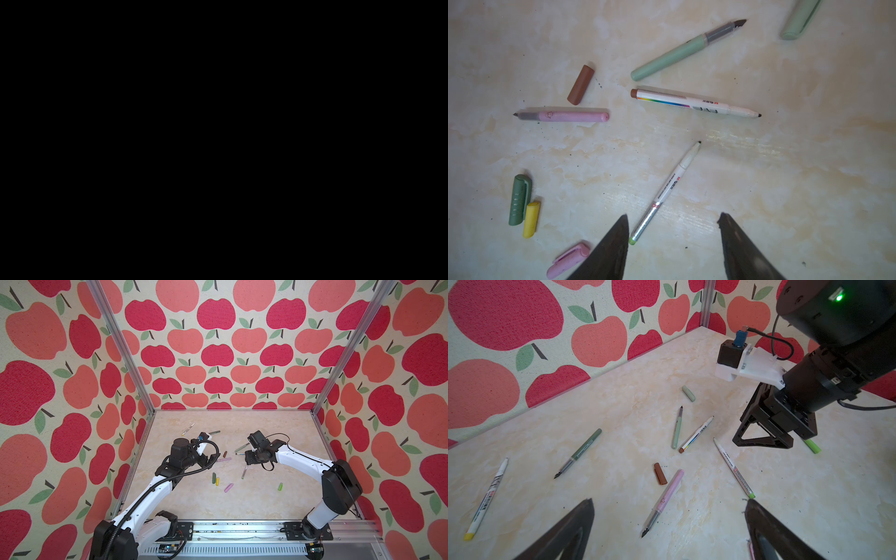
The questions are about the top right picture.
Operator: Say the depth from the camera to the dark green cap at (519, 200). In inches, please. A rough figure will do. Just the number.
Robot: 7
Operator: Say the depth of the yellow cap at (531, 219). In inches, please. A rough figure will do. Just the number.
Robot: 7
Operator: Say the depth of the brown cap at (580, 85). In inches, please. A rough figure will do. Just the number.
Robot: 7
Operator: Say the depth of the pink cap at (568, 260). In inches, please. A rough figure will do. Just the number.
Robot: 7
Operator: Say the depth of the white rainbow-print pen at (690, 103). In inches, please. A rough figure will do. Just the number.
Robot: 6
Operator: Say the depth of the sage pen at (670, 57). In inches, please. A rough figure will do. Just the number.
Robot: 6
